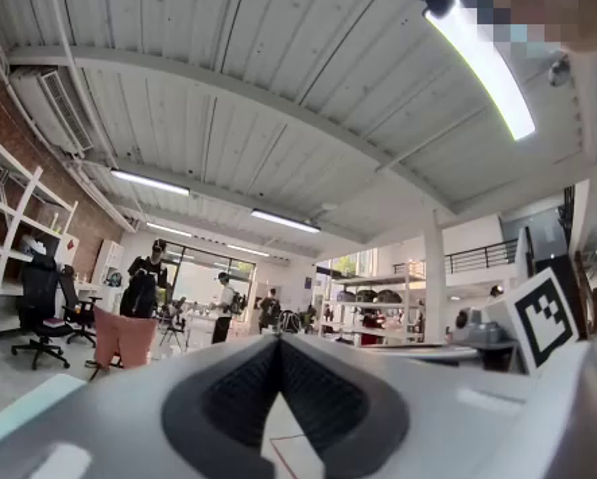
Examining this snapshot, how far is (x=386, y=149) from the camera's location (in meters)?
1.985

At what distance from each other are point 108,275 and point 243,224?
396.7 centimetres

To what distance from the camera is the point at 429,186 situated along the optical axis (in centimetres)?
235.4

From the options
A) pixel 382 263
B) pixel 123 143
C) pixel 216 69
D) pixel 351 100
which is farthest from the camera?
pixel 382 263

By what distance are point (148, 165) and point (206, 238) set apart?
256.2 centimetres

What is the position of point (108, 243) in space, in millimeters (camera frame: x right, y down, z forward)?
(-4759, 105, 3862)

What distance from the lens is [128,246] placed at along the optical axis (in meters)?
4.452

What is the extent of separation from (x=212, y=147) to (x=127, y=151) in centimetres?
142.1

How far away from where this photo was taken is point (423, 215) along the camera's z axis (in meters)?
3.129

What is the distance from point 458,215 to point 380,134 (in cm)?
182.3

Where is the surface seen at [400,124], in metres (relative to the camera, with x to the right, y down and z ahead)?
(0.970, -1.053, 1.675)

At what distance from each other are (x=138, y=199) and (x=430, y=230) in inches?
227.64

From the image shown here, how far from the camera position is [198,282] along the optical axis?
4.641 m

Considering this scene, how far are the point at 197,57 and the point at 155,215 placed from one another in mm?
3910

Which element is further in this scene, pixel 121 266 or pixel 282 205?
pixel 121 266

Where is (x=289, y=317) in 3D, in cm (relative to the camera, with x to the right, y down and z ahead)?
(-13.9, 129.0, 322.7)

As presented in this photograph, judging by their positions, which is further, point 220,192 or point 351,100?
point 220,192

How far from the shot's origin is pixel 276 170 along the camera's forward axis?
255.2cm

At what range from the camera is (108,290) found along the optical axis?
3684 millimetres

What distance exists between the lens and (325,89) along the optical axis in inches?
57.11

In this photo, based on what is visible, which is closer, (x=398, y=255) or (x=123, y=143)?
(x=123, y=143)

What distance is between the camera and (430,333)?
258.6 cm

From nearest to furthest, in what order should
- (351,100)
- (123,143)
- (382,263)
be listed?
(351,100)
(123,143)
(382,263)
